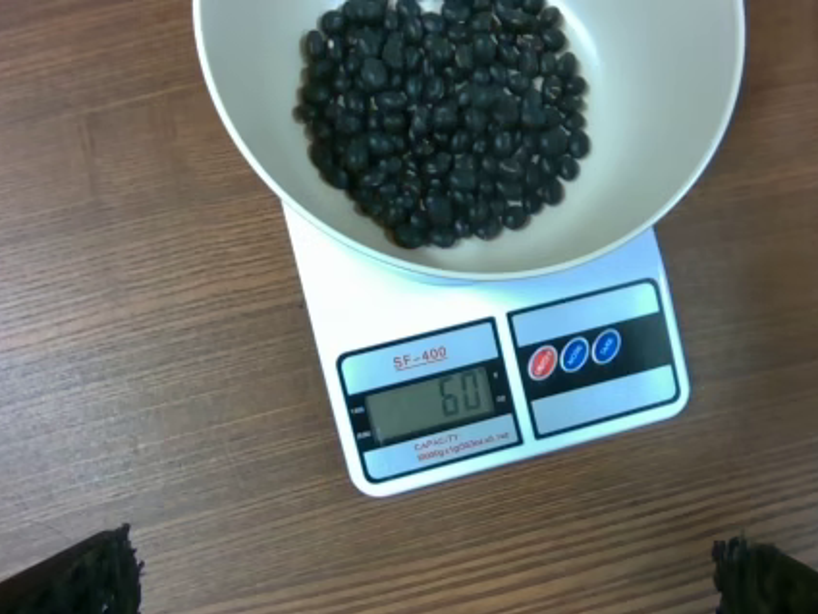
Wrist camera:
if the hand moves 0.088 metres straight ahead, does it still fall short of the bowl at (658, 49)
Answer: Yes
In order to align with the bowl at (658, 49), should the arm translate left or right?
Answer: I'm going with right.
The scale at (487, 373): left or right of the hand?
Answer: Looks like right.
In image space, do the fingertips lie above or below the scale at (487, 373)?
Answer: In the image, the fingertips are below the scale at (487, 373).
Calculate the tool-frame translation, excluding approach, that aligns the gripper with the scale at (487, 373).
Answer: Shift 1.8 centimetres to the right and 5.3 centimetres down.
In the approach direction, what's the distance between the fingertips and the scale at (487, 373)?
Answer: The scale at (487, 373) is 16.1 centimetres ahead.
